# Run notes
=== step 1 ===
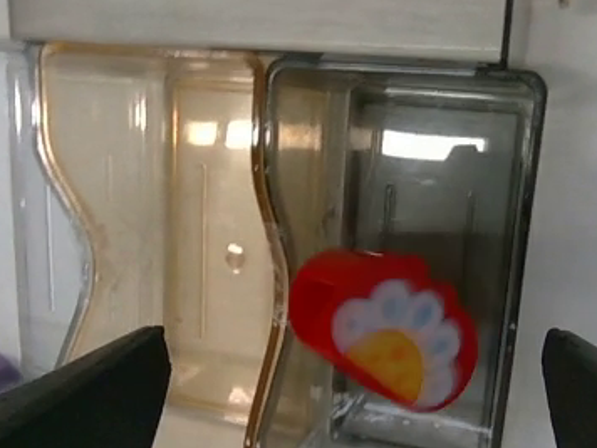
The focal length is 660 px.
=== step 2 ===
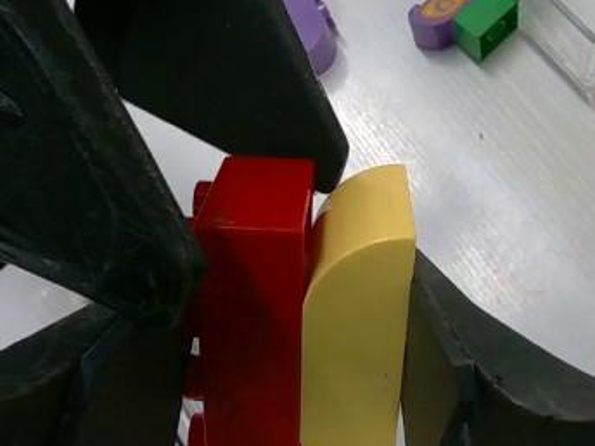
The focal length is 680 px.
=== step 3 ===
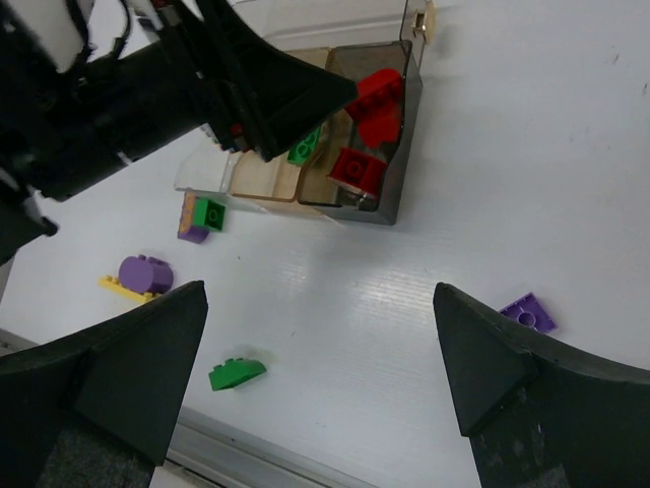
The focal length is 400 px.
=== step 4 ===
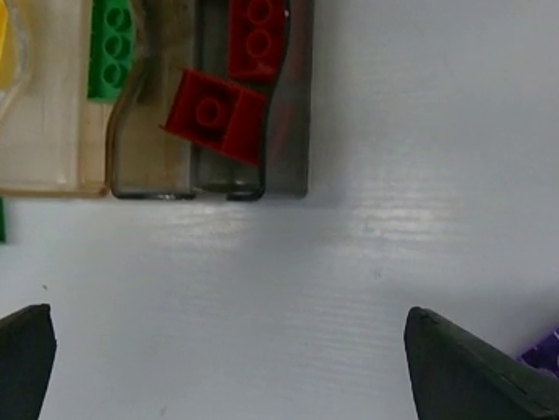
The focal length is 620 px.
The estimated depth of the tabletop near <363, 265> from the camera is 307mm.
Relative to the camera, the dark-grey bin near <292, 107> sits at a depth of 293mm.
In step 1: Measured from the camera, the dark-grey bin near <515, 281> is 233mm away.
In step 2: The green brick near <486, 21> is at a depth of 355mm.
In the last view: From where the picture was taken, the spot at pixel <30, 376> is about 131mm away.
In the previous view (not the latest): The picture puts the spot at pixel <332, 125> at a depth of 397mm.
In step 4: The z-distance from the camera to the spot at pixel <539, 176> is 278mm.
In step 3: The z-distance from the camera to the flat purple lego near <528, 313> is 303mm.
